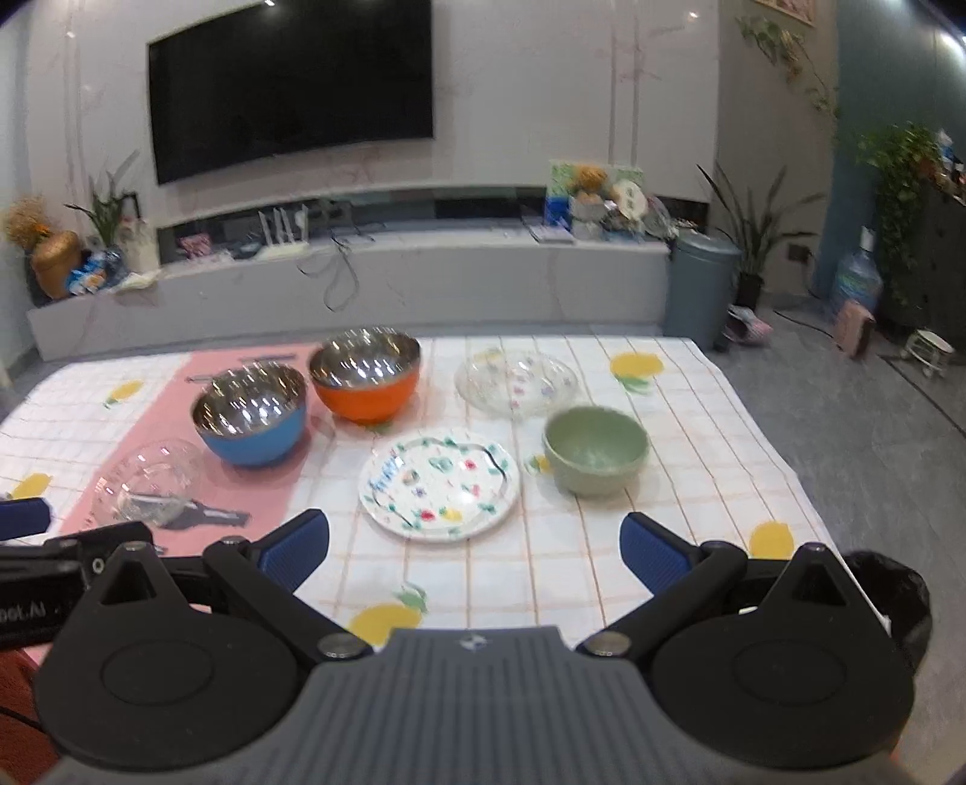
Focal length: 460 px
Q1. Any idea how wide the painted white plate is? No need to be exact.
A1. Roughly 154 millimeters.

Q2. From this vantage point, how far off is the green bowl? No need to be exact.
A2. Roughly 441 millimeters.

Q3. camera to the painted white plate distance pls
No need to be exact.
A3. Roughly 427 millimeters.

